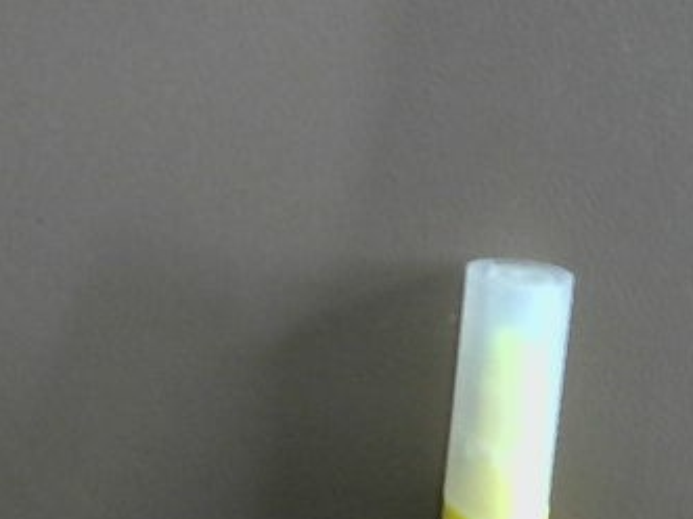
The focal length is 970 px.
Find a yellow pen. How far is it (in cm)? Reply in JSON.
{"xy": [518, 300], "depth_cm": 13.6}
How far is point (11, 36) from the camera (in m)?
0.140
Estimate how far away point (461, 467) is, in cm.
13.8
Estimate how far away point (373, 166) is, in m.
0.144
